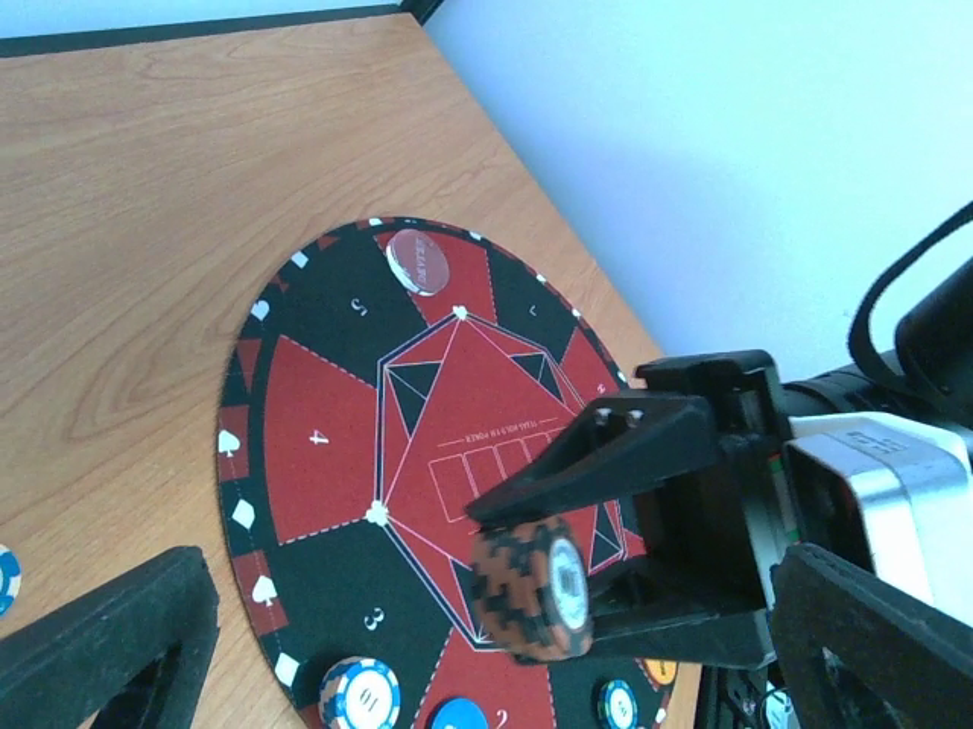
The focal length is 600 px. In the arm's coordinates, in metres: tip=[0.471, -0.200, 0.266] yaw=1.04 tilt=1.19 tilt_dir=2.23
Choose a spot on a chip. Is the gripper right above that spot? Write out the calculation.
Chip: pixel (359, 687)
Spot straight below the gripper: (90, 703)
Error right in the picture ≈ 0.118 m
Error up in the picture ≈ 0.014 m
Picture right, in the arm's axes = (cos(yaw), sin(yaw)) = (cos(1.04), sin(1.04)) = (0.506, 0.862)
Picture up, in the arm's axes = (-sin(yaw), cos(yaw)) = (-0.862, 0.506)
Move = error right * picture right + error up * picture up = 0.118 * (0.506, 0.862) + 0.014 * (-0.862, 0.506) = (0.048, 0.109) m
New position = tip + move = (0.471, -0.200) + (0.048, 0.109) = (0.519, -0.091) m
Distance to move = sqrt(0.048^2 + 0.109^2) = 0.119 m
Lined up (within 0.02 m)? 0.119 >= 0.02, so no
